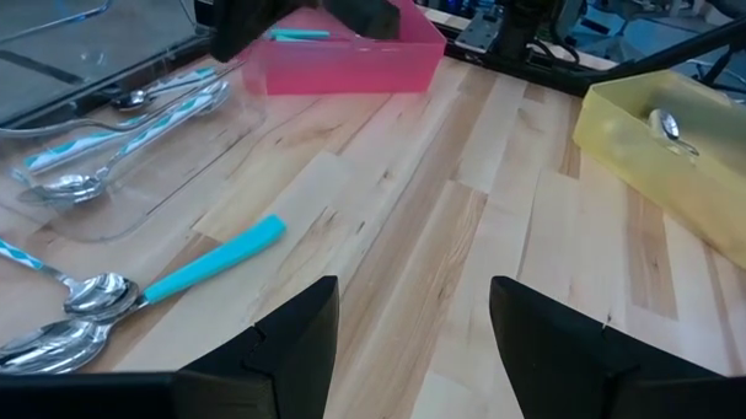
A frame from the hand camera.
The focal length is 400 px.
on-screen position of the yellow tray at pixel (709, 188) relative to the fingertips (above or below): above
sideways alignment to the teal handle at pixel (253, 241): left 10.7 cm
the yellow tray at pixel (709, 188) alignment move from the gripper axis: right 30.5 cm, down 4.0 cm
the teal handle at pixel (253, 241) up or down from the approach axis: down
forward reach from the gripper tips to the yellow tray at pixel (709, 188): 27.1 cm
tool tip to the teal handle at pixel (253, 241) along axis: 18.7 cm
